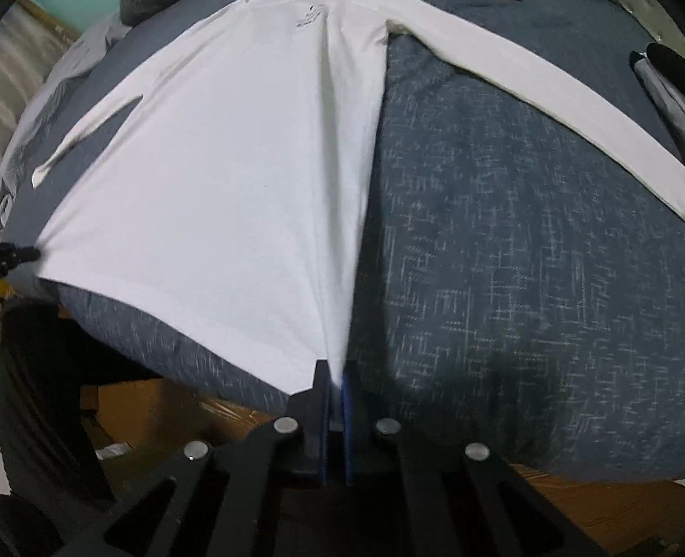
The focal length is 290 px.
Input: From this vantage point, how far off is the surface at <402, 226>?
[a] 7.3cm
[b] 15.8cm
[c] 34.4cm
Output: [b] 15.8cm
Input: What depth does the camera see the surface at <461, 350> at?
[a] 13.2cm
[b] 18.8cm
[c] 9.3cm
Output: [a] 13.2cm
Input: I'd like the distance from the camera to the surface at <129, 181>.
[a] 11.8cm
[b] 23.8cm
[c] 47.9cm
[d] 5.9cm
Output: [b] 23.8cm
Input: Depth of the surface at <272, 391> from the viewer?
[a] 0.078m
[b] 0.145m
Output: [b] 0.145m
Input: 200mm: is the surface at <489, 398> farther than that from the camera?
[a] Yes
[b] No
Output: [b] No
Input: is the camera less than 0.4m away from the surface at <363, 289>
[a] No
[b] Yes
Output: [b] Yes
